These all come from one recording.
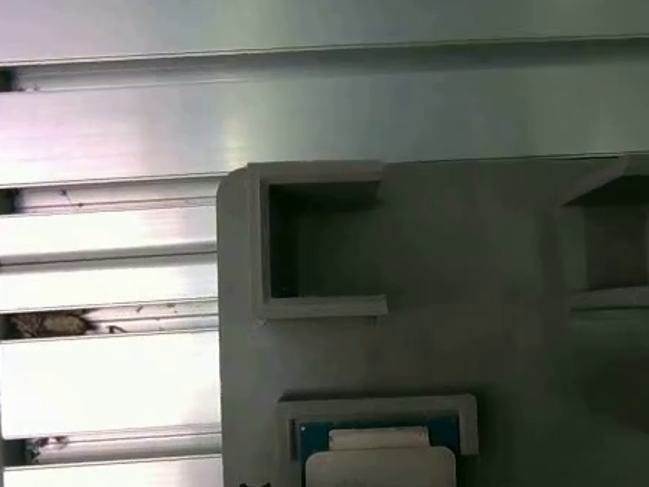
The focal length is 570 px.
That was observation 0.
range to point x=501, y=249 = 7.0 inches.
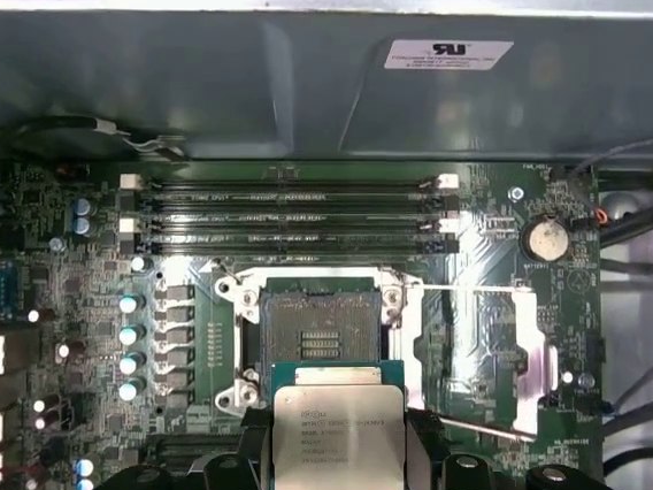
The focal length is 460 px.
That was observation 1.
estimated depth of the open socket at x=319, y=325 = 8.8 inches.
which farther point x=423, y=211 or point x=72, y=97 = Point x=423, y=211.
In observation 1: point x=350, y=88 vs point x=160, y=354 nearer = Point x=350, y=88.
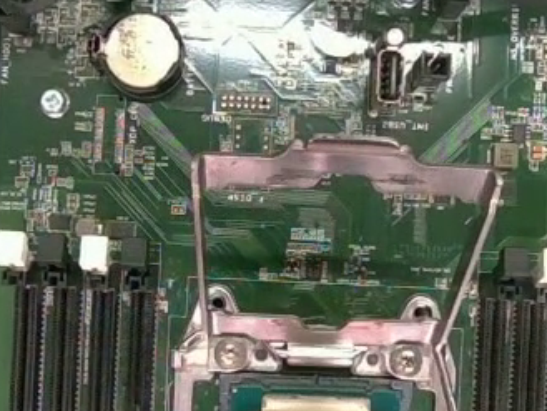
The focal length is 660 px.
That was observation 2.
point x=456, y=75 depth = 7.3 inches.
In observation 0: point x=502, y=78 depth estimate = 7.5 inches.
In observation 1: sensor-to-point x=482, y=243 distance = 9.2 inches.
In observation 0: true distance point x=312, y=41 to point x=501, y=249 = 3.6 inches.
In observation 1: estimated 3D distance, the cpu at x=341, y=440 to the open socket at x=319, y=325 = 3.3 inches.
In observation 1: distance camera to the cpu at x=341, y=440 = 5.6 inches.
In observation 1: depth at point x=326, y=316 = 8.8 inches.
